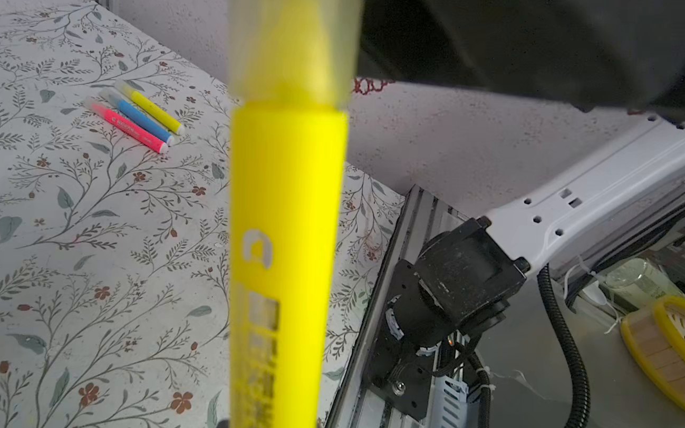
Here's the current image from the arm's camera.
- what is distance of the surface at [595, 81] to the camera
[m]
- The depth is 0.055 m.
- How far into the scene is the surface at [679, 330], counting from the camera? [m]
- Approximately 0.632 m.
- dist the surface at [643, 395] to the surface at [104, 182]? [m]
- About 0.773 m, straight-line.
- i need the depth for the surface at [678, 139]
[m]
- Roughly 0.348 m.
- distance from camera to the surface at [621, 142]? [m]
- 0.360 m or so.
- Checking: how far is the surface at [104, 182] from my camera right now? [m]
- Around 0.379 m.
